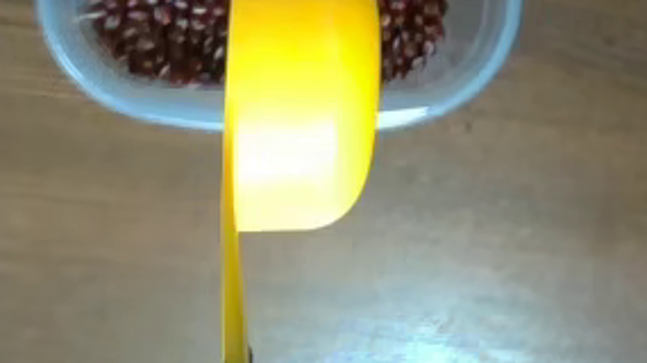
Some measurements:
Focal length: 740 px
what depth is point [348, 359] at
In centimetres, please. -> 34.4 centimetres
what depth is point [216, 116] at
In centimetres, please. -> 24.6 centimetres
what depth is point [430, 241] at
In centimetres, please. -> 34.1 centimetres
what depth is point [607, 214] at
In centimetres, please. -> 35.3 centimetres
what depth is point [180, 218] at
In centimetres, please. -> 32.0 centimetres
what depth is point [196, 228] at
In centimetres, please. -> 32.2 centimetres
